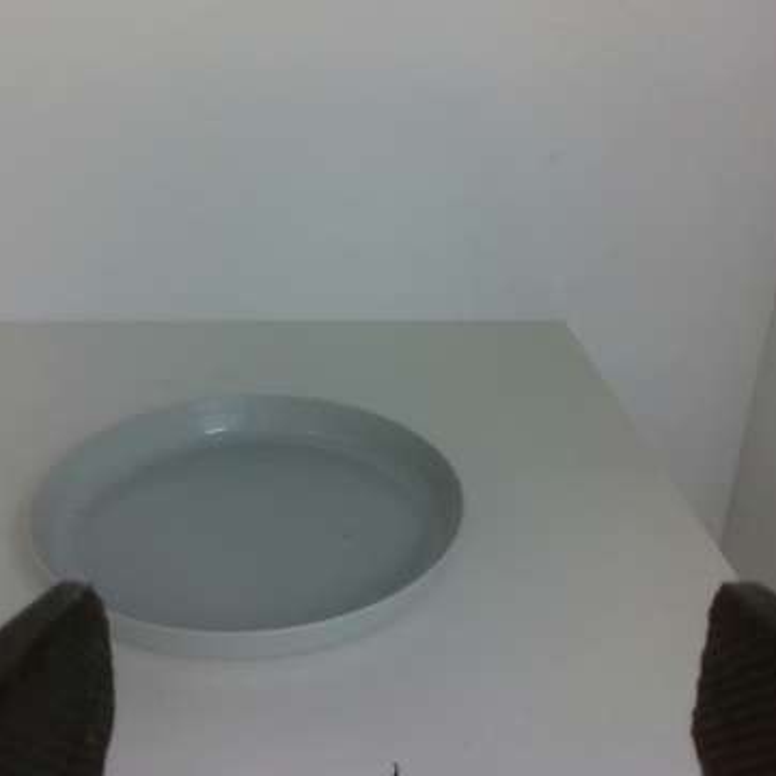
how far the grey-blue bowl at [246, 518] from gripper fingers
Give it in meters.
0.324
